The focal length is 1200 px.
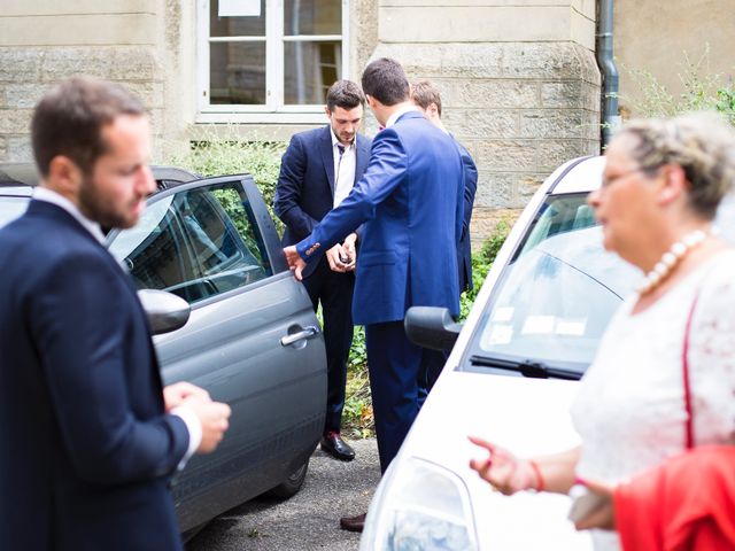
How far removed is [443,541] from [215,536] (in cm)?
261

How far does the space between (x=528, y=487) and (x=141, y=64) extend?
29.0ft

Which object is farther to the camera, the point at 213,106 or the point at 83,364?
the point at 213,106

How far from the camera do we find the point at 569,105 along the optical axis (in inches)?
395

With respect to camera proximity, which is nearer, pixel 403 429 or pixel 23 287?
pixel 23 287

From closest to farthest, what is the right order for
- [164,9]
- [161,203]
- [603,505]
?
[603,505], [161,203], [164,9]

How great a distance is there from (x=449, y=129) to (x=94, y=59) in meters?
3.20

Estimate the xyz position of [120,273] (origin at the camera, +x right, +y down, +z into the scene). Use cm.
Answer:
(-46, 0, 222)

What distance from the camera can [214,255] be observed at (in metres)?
4.93

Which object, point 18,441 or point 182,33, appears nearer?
point 18,441

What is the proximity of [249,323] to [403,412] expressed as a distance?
91 cm

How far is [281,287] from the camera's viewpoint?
5.10m

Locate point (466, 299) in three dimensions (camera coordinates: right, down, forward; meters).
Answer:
(0.73, 0.17, 8.80)

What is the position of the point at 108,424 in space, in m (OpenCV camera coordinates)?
(-0.46, 0.26, 2.12)

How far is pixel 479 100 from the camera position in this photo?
10.1 metres

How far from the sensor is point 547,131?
1010cm

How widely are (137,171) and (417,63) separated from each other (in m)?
8.02

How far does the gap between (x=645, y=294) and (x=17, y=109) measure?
31.3 feet

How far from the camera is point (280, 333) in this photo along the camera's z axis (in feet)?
16.0

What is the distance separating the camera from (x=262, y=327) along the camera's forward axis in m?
4.80

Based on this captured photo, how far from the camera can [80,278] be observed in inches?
83.4

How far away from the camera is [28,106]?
35.4 ft

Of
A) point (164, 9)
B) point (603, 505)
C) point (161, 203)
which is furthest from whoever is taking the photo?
point (164, 9)
